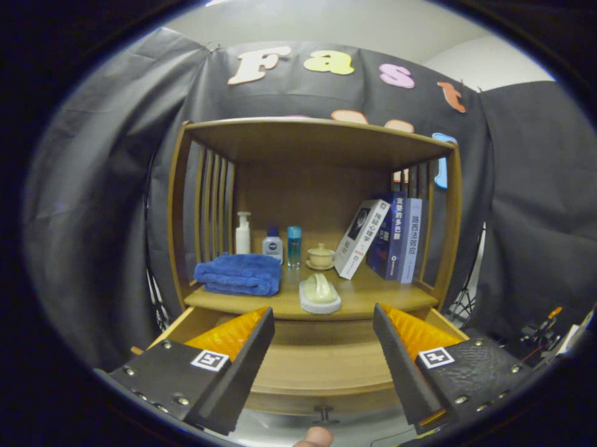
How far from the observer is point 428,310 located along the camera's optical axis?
335mm

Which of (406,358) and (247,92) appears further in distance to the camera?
(247,92)

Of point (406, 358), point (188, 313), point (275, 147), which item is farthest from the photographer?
point (275, 147)

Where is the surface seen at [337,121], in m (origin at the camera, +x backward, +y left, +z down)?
(-0.317, -0.064, -0.211)

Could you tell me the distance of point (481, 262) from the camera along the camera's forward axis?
773 mm

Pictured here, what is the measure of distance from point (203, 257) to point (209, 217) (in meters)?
0.117

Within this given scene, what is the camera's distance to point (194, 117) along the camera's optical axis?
63.1 cm

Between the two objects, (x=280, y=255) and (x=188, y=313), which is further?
(x=280, y=255)

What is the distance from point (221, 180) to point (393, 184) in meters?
0.570

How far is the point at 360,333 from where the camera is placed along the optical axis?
0.408 m

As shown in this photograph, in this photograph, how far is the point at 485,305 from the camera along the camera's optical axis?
702 mm

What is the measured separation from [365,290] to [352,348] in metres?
0.162

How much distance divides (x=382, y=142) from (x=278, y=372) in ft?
1.896

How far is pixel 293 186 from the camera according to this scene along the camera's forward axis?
66.9cm

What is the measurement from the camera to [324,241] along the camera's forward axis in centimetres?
67.6

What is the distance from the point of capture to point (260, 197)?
2.203 ft

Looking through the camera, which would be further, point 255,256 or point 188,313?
point 255,256

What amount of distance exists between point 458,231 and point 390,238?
0.188 m

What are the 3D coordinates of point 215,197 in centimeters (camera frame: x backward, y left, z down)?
(-50.5, 22.1, -7.9)

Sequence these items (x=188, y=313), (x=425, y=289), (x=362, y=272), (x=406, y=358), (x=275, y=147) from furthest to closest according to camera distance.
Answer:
1. (x=362, y=272)
2. (x=275, y=147)
3. (x=425, y=289)
4. (x=188, y=313)
5. (x=406, y=358)

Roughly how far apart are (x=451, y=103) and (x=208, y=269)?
4.390 ft

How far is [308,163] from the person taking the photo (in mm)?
624

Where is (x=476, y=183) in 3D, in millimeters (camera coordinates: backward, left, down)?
(-678, -831, -237)
